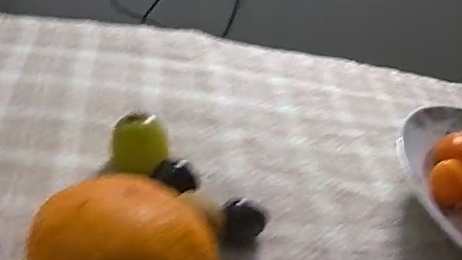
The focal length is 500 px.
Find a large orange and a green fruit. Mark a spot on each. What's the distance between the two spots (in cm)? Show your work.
Large orange: pixel (120, 257), depth ≈ 15.9 cm
Green fruit: pixel (138, 140), depth ≈ 25.9 cm
Offset in the image plane ≈ 4.0 cm
Depth offset = 25.9 − 15.9 = 10.0 cm
Distance = √(offset in the image plane² + depth offset²) = √(4.0² + 10.0²) = 10.8 cm
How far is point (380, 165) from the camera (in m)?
0.315
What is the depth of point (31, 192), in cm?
24.6
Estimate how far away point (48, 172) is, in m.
0.260
